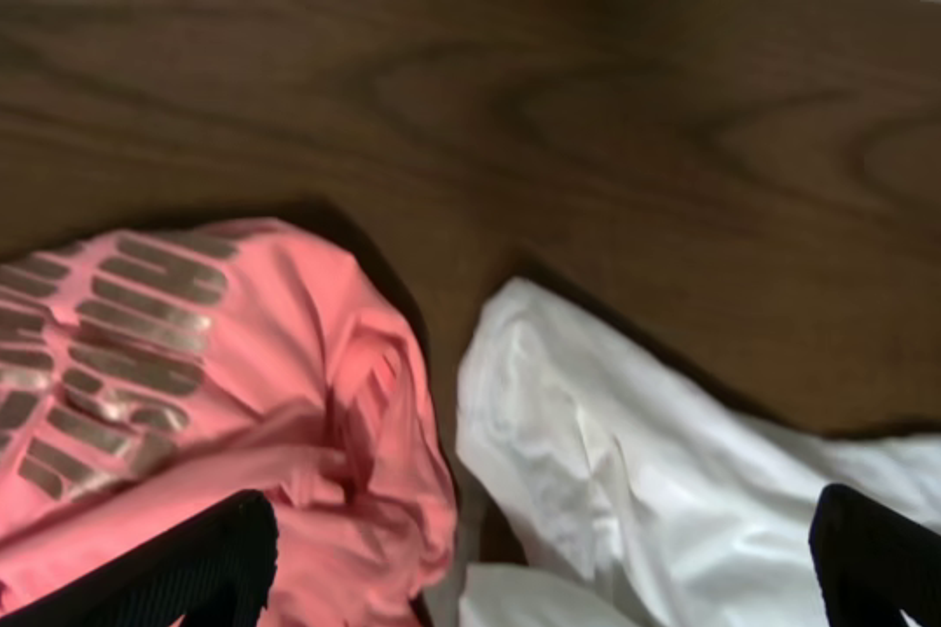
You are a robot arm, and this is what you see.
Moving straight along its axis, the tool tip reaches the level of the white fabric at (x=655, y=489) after 15.0 centimeters.
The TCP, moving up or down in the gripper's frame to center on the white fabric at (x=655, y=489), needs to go 13.5 centimeters down.
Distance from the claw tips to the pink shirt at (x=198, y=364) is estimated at 22.5 centimeters.
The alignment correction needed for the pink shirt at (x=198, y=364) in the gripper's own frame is 15.4 centimeters left and 6.2 centimeters down.
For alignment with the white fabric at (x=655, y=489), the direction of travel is right.
